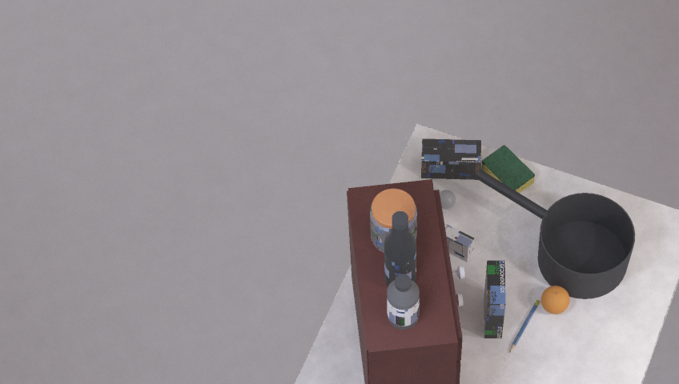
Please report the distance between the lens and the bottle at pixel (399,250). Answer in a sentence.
The depth of the bottle at pixel (399,250) is 3.04 metres.
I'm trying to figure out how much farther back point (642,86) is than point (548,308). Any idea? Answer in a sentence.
The additional distance from the camera to point (642,86), beyond point (548,308), is 1.19 metres.
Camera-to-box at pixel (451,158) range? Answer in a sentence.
The camera sees the box at pixel (451,158) at a depth of 3.67 metres.
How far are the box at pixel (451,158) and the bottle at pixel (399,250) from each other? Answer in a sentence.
As the crow flies, the box at pixel (451,158) to the bottle at pixel (399,250) is 0.66 metres.
